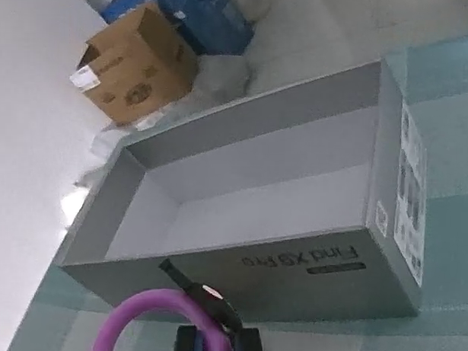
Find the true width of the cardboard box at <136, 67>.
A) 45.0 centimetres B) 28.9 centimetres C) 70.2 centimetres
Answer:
B
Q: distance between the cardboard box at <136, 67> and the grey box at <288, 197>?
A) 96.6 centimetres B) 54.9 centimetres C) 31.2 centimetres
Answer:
A
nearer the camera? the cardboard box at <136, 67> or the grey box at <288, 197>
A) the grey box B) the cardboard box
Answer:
A
